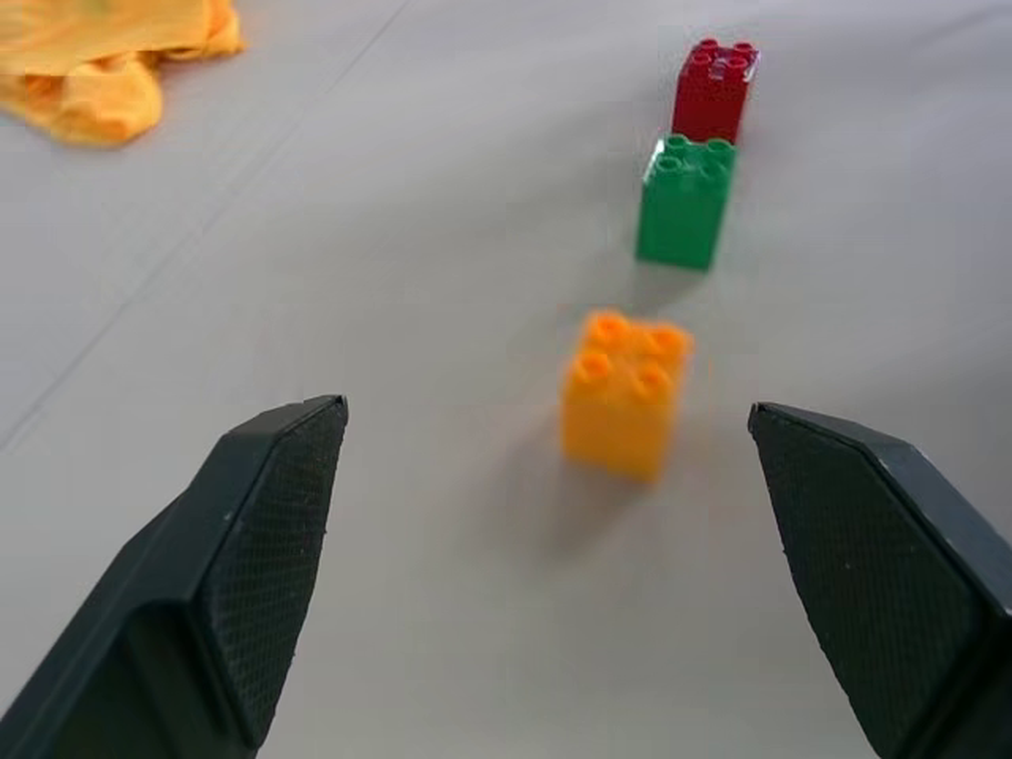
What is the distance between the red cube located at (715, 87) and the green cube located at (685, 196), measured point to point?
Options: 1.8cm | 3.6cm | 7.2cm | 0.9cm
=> 7.2cm
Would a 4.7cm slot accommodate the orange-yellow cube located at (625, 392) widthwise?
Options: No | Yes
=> Yes
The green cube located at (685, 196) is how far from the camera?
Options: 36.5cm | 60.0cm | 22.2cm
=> 22.2cm
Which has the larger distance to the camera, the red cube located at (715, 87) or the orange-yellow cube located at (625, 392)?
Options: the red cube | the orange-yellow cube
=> the red cube
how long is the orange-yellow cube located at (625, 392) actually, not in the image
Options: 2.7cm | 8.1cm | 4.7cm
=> 4.7cm
